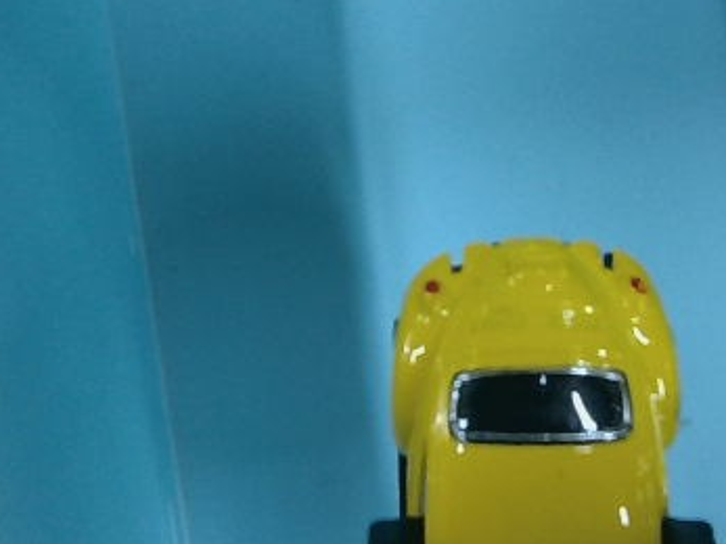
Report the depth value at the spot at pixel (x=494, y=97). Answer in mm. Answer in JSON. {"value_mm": 239}
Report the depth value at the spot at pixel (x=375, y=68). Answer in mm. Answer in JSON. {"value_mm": 243}
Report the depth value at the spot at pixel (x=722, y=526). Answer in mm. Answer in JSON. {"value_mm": 246}
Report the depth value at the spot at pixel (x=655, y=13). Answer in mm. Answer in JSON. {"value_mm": 230}
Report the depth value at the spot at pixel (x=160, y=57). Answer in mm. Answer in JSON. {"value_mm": 250}
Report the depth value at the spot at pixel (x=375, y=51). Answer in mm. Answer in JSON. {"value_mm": 242}
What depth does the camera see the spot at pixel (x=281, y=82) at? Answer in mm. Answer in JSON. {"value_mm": 247}
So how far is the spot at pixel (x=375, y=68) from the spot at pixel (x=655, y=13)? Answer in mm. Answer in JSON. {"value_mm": 71}
